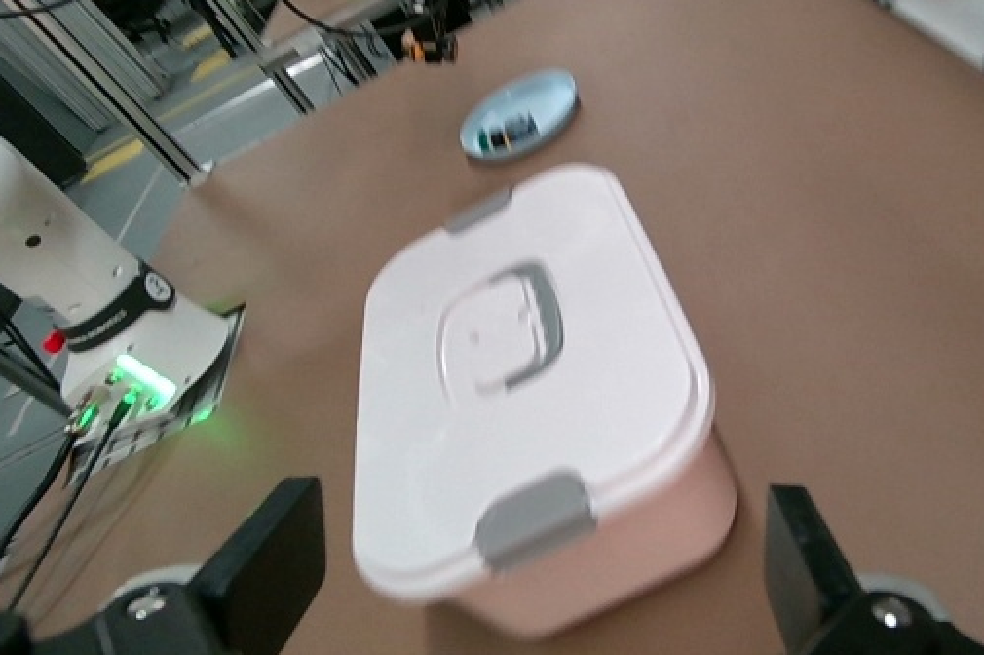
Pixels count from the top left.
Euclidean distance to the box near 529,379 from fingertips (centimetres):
32.3
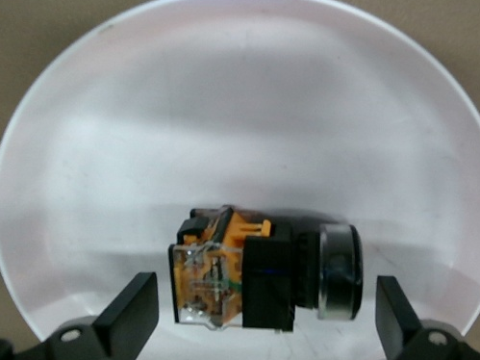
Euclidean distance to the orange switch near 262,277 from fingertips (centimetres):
3.9
